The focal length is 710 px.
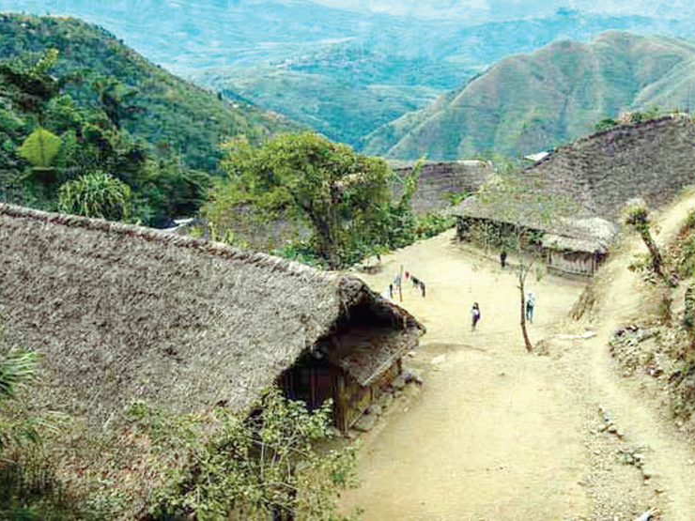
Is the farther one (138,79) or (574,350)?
(138,79)

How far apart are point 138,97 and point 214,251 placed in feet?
162

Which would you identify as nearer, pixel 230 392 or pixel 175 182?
pixel 230 392

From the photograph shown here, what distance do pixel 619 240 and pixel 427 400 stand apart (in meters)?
13.2

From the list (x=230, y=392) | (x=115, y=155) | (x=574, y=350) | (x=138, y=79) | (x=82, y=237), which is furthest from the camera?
(x=138, y=79)

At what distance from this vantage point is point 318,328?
418 inches

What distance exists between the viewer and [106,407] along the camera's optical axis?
10013 mm

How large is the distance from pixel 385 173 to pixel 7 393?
16645 mm

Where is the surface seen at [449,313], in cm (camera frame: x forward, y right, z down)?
(2200, 317, 164)

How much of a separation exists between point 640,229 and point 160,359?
12449 millimetres

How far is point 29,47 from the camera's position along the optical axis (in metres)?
54.5

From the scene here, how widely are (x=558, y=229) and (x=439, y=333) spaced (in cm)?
840

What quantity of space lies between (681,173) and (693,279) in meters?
15.1

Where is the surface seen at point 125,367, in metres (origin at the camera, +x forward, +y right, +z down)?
(10.49, -3.32, 1.60)

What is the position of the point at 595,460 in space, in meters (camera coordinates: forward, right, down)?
(11.79, 4.12, 3.32)

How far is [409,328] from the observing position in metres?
13.4

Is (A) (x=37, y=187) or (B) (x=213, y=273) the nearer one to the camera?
(B) (x=213, y=273)

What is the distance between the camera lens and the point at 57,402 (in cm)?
1018

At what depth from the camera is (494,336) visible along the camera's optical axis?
19.2 meters

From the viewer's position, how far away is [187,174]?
38.1 m

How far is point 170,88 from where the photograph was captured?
6218 centimetres

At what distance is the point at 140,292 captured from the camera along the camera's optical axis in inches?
448

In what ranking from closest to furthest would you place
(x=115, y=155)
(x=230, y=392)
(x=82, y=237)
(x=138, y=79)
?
(x=230, y=392)
(x=82, y=237)
(x=115, y=155)
(x=138, y=79)
